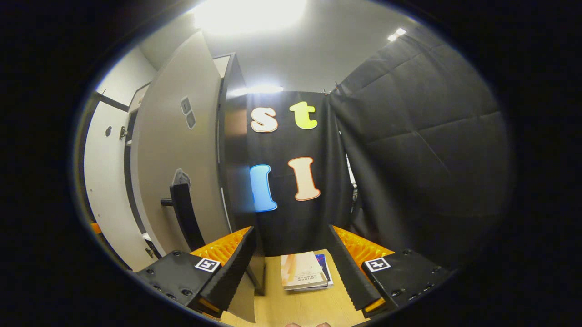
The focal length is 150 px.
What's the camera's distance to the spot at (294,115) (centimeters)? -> 102 centimetres
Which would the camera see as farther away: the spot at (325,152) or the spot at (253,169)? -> the spot at (325,152)
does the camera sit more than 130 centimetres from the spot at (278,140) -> no
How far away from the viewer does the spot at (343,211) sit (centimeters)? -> 93 centimetres
